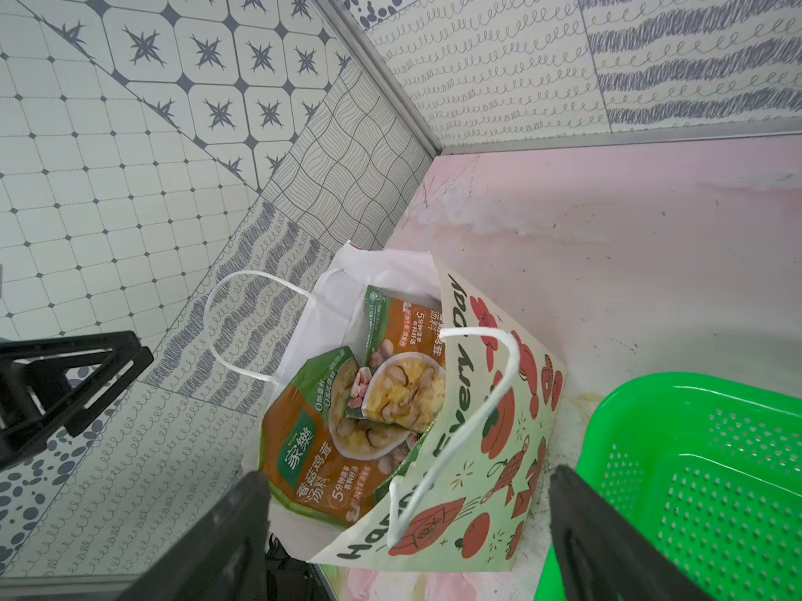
In the gripper's forward direction, the gap from the tips to the green basket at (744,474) measures 123 millimeters.
The green basket is positioned to the gripper's right.
